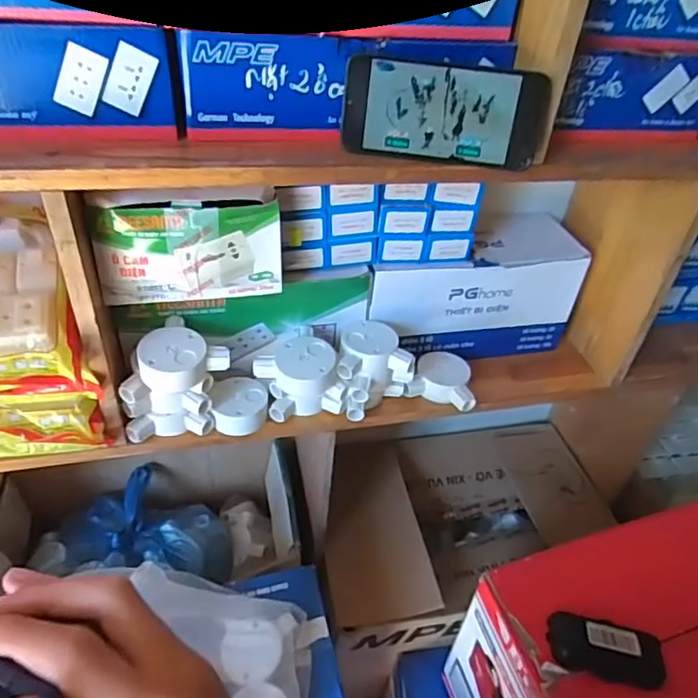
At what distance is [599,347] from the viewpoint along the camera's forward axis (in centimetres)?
75.4

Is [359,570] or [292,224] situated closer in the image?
[292,224]

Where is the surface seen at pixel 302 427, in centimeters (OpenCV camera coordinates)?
(-5.5, 9.4, 66.8)

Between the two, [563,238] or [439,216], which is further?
[563,238]

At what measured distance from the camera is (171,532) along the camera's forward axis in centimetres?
84.2

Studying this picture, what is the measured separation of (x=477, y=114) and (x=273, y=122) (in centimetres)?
17.5

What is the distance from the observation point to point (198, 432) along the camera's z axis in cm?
60.6

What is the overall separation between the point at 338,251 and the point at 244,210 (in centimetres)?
14.2

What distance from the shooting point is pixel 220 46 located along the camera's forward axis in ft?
1.457

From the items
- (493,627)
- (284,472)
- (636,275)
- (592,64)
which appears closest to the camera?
(592,64)

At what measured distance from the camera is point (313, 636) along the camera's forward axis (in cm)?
64.2

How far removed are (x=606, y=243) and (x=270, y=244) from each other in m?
0.449

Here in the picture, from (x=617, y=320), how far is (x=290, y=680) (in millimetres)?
574

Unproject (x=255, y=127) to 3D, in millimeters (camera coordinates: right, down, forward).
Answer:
(-82, -194, 491)

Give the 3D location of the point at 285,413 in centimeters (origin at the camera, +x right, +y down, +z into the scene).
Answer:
(-7.2, 7.4, 63.7)

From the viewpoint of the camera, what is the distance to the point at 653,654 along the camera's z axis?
1.788 feet

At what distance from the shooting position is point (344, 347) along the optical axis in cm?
63.8

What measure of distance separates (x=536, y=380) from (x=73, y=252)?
1.833ft

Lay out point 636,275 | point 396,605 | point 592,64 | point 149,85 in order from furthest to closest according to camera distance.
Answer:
1. point 396,605
2. point 636,275
3. point 592,64
4. point 149,85

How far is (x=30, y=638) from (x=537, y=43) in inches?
20.91

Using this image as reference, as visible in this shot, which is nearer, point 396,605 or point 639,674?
point 639,674

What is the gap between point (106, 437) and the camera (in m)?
0.586

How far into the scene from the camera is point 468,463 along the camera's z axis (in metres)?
1.016
